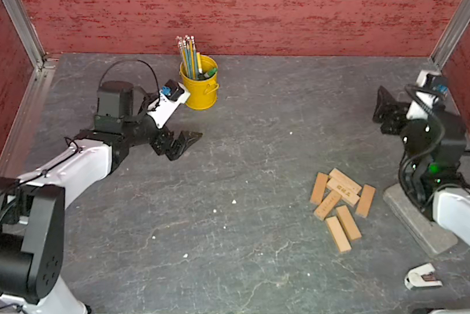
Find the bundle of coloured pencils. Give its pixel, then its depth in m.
(193, 64), 1.053 m
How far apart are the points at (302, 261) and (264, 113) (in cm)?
38.8
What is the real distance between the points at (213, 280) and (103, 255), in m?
0.23
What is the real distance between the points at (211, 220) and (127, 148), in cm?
29.2
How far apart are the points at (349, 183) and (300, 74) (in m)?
0.36
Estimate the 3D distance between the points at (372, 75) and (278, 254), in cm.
60.0
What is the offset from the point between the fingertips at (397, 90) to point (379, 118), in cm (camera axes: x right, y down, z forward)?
-5.7, 5.6, -5.1
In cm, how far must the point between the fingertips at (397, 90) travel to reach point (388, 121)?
10.9
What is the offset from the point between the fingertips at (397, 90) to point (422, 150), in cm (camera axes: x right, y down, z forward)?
-3.0, 10.3, -17.2
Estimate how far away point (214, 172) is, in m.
1.00
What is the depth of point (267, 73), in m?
1.21
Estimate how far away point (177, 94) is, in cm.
79.1
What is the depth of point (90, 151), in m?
0.64
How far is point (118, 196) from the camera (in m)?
0.96
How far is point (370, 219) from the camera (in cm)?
93.0
